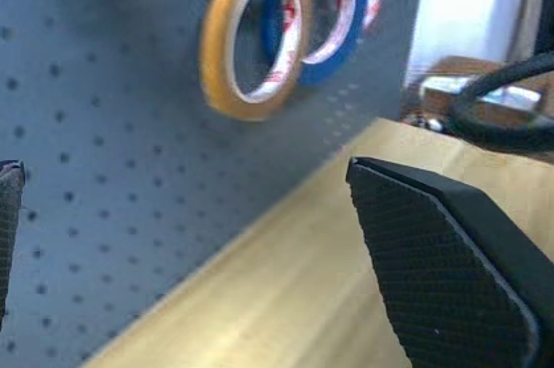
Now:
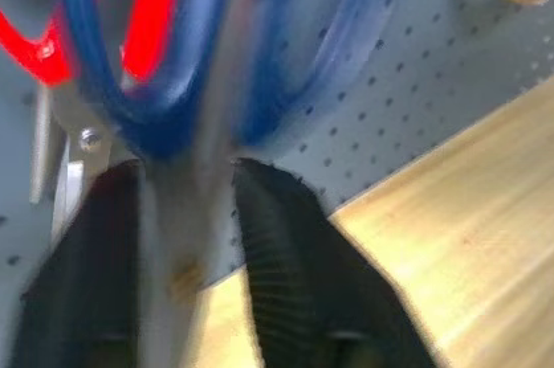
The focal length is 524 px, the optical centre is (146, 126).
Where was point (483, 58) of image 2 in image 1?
[239, 166]
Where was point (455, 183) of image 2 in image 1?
[236, 281]
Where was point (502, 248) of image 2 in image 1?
[278, 336]
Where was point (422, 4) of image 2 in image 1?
[162, 127]
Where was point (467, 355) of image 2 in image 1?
out of view
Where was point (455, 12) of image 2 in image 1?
[198, 131]
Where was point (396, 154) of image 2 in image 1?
[180, 262]
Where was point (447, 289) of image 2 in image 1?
out of view
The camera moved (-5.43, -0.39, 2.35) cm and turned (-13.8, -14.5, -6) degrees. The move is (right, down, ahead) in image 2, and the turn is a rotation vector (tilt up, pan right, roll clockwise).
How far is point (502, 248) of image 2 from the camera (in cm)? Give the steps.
Match in image 1: (278, 336)
Lens distortion: too large to triangulate
Depth ≈ 31.3 cm
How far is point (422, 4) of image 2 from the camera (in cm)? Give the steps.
Match in image 1: (162, 127)
Lens distortion: small
With the camera's turn undone = (162, 127) rotated by (13.8, 14.5, 6) degrees = (308, 4)
Shift in x = 308 - 422 = -114 px
Pixels from centre = 308 - 146 = 162 px
Depth = (focal length × move right - pixels from centre × move ahead) / shift = (524 × (-5.43) - 162 × 2.35) / (-114) = (-2845.32 - 380.7) / (-114) = -3226.02 / (-114) = 28.3 cm
